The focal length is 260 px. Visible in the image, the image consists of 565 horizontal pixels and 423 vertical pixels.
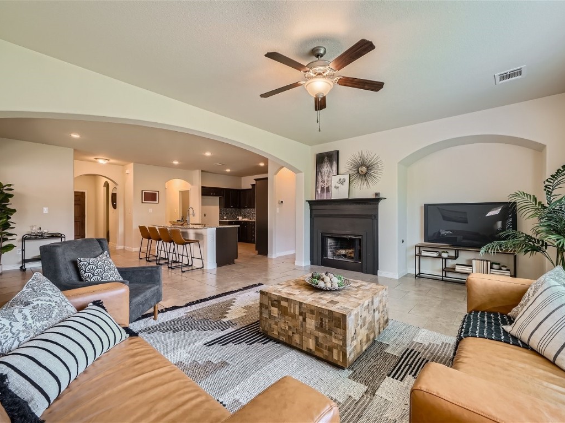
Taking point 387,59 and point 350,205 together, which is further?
point 350,205

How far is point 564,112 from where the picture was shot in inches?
121

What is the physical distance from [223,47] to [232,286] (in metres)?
3.13

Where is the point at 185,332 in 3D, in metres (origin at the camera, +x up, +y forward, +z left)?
(-1.15, 2.45, 0.92)

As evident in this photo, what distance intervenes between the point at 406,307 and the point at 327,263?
2.31 meters

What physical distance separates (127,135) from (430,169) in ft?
18.5

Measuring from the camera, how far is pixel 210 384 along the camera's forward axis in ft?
5.64

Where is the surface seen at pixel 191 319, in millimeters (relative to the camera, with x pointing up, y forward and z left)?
(-1153, 2763, 973)

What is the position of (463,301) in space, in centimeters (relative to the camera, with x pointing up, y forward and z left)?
(-117, 327, -234)

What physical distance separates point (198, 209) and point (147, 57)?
260 inches

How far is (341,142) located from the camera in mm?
5136

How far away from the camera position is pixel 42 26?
206cm

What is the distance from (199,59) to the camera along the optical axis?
2.46 m

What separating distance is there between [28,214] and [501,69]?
827 cm

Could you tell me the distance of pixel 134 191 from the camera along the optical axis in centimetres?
760

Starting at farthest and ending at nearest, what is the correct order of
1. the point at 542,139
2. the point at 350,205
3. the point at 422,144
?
the point at 350,205 > the point at 422,144 > the point at 542,139

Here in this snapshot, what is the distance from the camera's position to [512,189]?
12.6 feet

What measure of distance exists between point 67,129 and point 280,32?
449 cm

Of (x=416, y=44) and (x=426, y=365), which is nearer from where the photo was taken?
(x=426, y=365)

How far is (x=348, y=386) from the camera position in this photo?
1.69m

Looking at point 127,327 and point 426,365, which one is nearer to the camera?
point 426,365

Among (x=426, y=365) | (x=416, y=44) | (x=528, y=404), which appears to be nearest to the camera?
(x=528, y=404)

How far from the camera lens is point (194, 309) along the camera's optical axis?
3.03 metres
